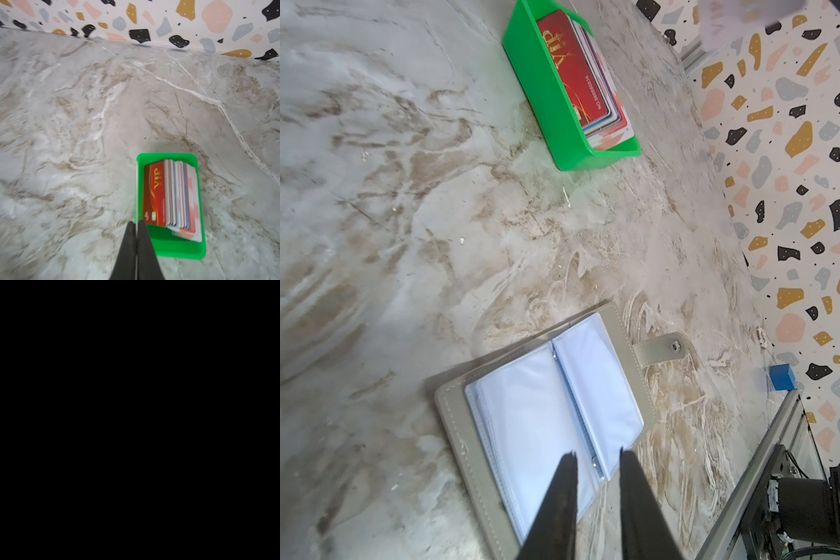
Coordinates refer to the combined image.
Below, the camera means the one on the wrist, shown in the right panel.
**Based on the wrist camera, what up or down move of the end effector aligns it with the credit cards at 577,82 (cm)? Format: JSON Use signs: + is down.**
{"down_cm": -11.8}

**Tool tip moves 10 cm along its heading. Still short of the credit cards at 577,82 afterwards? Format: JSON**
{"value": true}

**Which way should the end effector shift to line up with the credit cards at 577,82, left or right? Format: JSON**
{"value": "left"}

